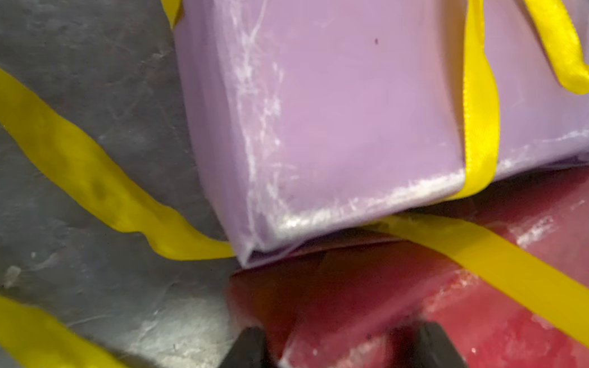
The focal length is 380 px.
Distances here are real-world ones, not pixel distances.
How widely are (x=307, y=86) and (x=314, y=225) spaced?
0.089 feet

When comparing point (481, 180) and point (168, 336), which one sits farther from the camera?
point (168, 336)

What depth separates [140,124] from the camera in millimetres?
138

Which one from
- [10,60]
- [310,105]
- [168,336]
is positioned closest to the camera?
[310,105]

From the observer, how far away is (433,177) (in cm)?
9.2

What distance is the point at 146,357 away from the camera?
14.6cm

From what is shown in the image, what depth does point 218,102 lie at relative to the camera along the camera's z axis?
0.076 m

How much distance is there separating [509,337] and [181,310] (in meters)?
0.109

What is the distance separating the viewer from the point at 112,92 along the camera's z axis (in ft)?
0.439

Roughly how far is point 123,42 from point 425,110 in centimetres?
10.6

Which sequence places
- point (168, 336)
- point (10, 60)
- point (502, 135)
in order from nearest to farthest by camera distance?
1. point (502, 135)
2. point (10, 60)
3. point (168, 336)

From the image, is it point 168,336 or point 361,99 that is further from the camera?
point 168,336

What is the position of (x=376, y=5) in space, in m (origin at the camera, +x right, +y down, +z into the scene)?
(0.020, -0.039, 0.083)

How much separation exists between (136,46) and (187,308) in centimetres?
9.1

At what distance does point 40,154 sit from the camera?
127 millimetres

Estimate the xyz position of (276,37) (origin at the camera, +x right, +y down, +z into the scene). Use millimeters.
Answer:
(-3, -28, 75)

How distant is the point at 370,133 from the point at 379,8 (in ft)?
0.092

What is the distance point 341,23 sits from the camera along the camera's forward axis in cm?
8.0

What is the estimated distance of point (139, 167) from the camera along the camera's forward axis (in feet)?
0.457

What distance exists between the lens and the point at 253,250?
8.1 cm

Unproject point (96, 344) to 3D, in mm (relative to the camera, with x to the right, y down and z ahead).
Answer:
(-64, 48, 139)

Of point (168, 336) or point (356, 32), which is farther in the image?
point (168, 336)
